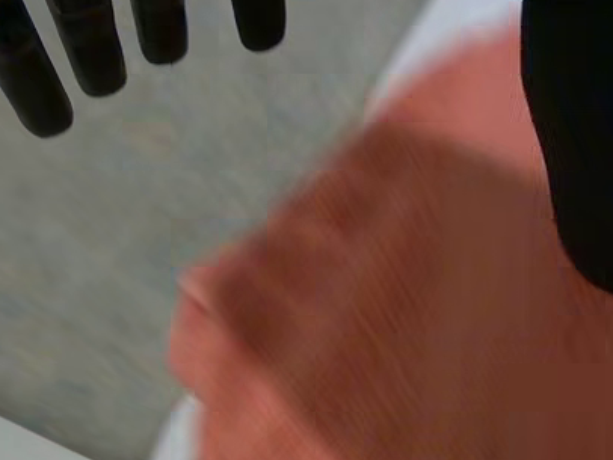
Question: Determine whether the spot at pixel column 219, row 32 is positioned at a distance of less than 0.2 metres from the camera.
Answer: no

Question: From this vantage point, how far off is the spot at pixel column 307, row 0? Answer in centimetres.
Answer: 52.6 centimetres

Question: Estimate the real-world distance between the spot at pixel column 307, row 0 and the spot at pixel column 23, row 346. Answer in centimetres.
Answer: 38.1 centimetres

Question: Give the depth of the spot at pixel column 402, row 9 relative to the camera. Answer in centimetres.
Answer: 55.6 centimetres

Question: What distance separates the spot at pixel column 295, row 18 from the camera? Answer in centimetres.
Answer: 52.3 centimetres

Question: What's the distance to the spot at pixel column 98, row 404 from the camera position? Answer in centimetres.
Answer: 49.0 centimetres

